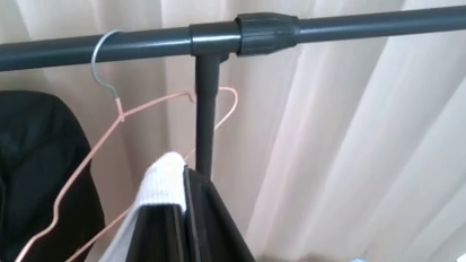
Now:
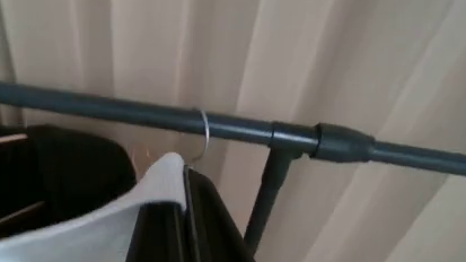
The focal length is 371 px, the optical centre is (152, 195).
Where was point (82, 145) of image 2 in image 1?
[9, 104]
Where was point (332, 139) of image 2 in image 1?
[254, 29]
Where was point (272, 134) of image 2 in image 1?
[191, 41]
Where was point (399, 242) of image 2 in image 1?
[357, 123]
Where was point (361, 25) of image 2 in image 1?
out of view
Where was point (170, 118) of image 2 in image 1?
[78, 49]
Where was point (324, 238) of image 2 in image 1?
[285, 139]
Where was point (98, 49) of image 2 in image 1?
out of view
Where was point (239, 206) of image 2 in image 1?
[195, 127]
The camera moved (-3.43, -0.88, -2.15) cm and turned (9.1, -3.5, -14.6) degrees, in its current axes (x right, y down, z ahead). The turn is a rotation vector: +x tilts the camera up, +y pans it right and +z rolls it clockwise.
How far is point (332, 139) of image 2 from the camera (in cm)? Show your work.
In image 1: (254, 29)
Lens distortion: small
Corrected for the turn = (254, 29) rotated by (-9.1, 3.5, 14.6) degrees = (303, 125)
Shift in x = 303 − 332 = -29 px
Pixels from centre = 303 − 152 = 151 px
Depth = (focal length × move right − pixels from centre × move ahead) ÷ shift = (371 × (-3.43) − 151 × (-2.15)) ÷ (-29) = (-1272.53 − (-324.65)) ÷ (-29) = -947.88 ÷ (-29) = 32.7 cm
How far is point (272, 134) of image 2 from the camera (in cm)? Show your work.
In image 1: (191, 41)
Lens distortion: small
Corrected for the turn = (191, 41) rotated by (-9.1, 3.5, 14.6) degrees = (240, 121)
Shift in x = 240 − 272 = -32 px
Pixels from centre = 240 − 152 = 88 px
Depth = (focal length × move right − pixels from centre × move ahead) ÷ shift = (371 × (-3.43) − 88 × (-2.15)) ÷ (-32) = (-1272.53 − (-189.2)) ÷ (-32) = -1083.33 ÷ (-32) = 33.9 cm
